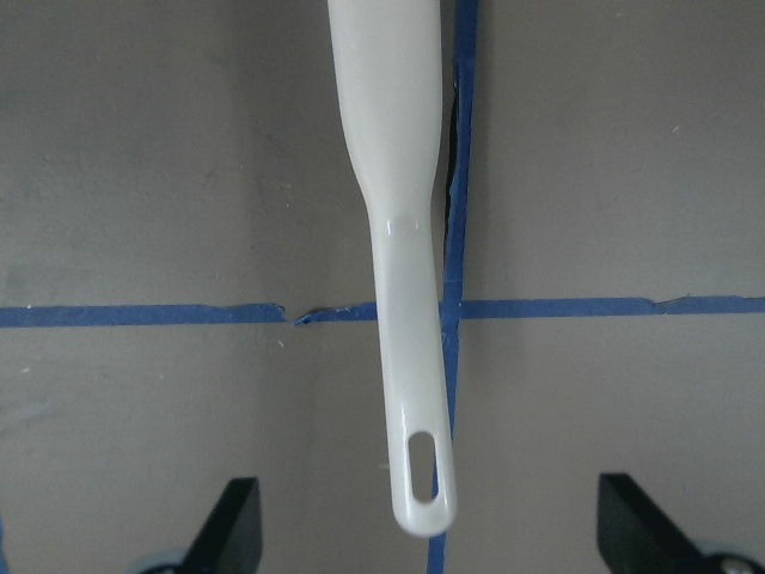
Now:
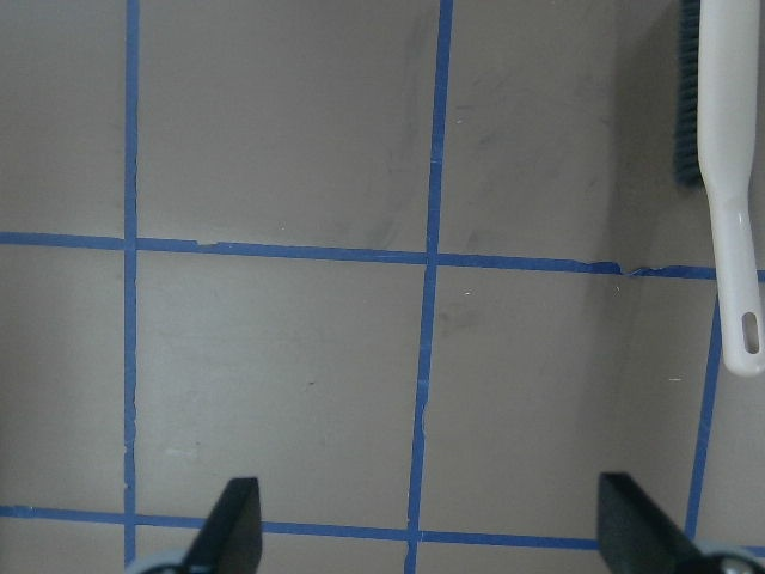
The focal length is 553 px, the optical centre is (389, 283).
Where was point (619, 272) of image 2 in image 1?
[281, 318]
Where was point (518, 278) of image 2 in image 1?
[107, 339]
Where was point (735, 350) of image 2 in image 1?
[401, 495]
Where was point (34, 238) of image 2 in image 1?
out of view
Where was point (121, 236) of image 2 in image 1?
out of view
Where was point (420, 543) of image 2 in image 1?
out of view
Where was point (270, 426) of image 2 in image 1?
out of view
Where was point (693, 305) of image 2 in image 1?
hidden
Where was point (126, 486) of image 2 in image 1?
out of view
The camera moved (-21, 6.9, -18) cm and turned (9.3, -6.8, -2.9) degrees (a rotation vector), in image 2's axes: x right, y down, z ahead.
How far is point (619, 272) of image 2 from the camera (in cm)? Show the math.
Match in image 1: (281, 318)
Lens distortion: small
Without the rotation = (281, 318) rotated by (-9.3, 6.8, 2.9) degrees = (342, 405)
Parallax in x = 342 - 619 = -277 px
Pixels from centre = 342 - 389 = -47 px
Depth = (focal length × move right - pixels from centre × move ahead) / parallax = (553 × (-21) - (-47) × (-18)) / (-277) = (-11613 - 846) / (-277) = -12459 / (-277) = 45.0 cm
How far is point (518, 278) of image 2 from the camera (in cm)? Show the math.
Match in image 1: (107, 339)
Lens distortion: small
Without the rotation = (107, 339) rotated by (-9.3, 6.8, 2.9) degrees = (174, 414)
Parallax in x = 174 - 518 = -344 px
Pixels from centre = 174 - 389 = -215 px
Depth = (focal length × move right - pixels from centre × move ahead) / parallax = (553 × (-21) - (-215) × (-18)) / (-344) = (-11613 - 3870) / (-344) = -15483 / (-344) = 45.0 cm
